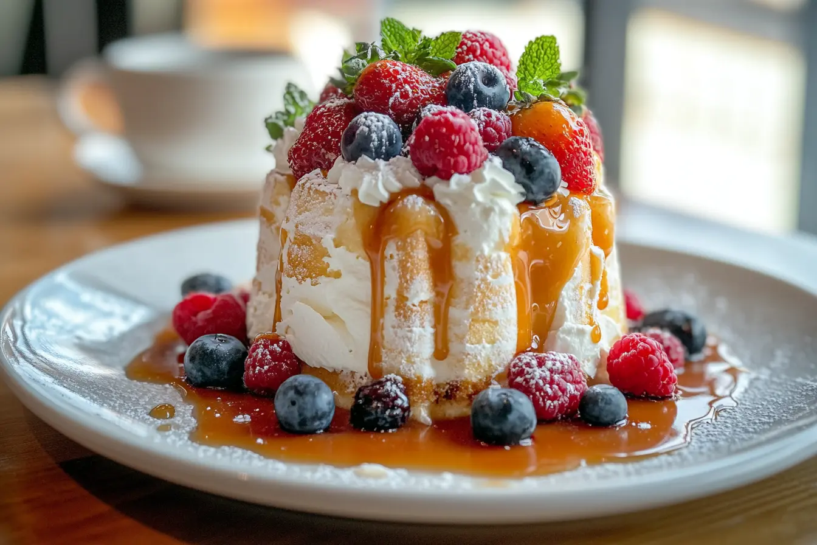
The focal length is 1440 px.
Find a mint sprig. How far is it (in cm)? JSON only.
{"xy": [538, 69], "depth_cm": 41.8}
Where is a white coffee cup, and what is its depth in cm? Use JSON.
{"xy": [188, 105], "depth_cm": 62.4}
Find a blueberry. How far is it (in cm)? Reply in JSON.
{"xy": [531, 166], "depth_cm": 38.8}
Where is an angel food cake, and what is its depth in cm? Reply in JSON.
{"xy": [436, 222], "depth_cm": 39.0}
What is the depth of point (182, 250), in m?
0.517
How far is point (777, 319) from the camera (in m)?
0.460
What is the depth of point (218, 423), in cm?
37.8
